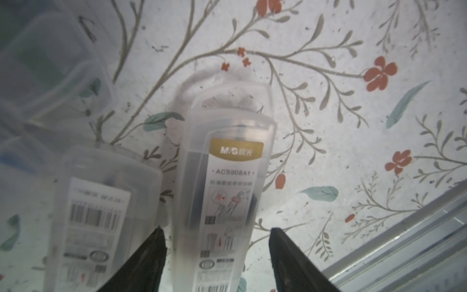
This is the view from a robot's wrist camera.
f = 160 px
the gold label left/right from fingers: Right by 6 mm
Gripper-view vertical move to the gold label: Up
